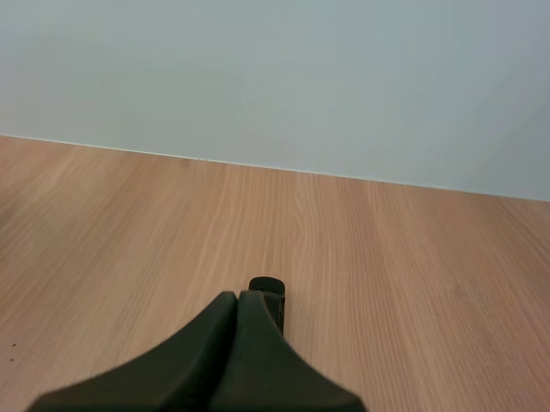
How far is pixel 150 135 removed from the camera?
42.1 cm

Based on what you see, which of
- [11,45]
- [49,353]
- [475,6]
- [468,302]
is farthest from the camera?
[11,45]

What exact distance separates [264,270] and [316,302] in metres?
0.051

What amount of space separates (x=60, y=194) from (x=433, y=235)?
373 mm

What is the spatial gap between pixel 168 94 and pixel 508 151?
0.385 meters

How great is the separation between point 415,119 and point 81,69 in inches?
14.15

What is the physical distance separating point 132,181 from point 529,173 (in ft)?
1.483

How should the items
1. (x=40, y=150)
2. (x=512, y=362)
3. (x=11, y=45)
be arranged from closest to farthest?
(x=512, y=362) → (x=11, y=45) → (x=40, y=150)

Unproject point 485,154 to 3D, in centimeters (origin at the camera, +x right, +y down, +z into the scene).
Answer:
(24.1, -5.9, 40.6)

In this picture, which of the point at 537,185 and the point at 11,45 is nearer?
the point at 11,45

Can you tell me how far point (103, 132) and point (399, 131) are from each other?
0.339m

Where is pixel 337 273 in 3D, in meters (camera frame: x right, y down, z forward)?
(0.053, 0.057, 0.305)

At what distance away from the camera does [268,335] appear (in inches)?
3.35

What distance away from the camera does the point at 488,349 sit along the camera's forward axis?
25.8 centimetres

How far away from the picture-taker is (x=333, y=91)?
0.374m

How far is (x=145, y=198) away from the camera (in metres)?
0.363

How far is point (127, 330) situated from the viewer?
0.795ft

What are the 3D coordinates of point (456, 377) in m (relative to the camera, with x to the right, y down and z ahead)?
(0.123, 0.116, 0.238)

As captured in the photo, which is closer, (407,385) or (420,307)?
(407,385)

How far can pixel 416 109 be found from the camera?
380 mm

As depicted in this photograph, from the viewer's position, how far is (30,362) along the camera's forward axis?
0.218m

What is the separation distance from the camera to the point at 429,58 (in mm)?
348
